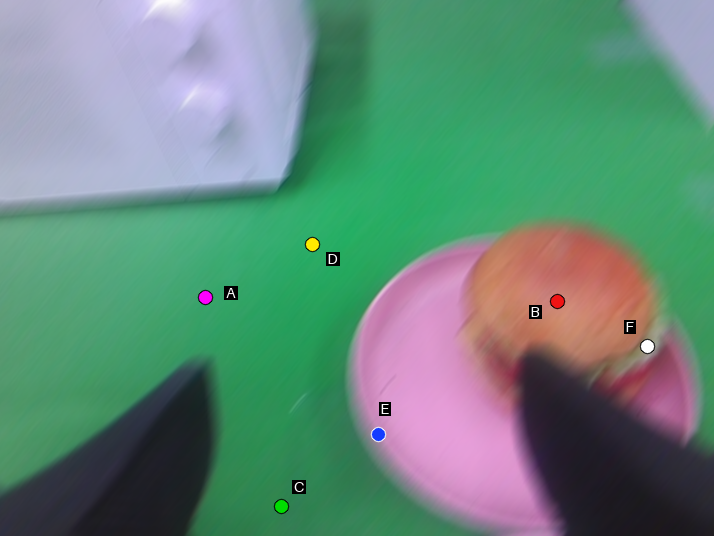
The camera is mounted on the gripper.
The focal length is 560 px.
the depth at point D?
48.8 cm
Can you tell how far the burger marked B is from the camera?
29.9 cm
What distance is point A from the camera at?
45.8 cm
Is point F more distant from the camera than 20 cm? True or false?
true
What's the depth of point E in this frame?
35.5 cm
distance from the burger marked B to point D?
24.1 cm
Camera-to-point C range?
34.1 cm
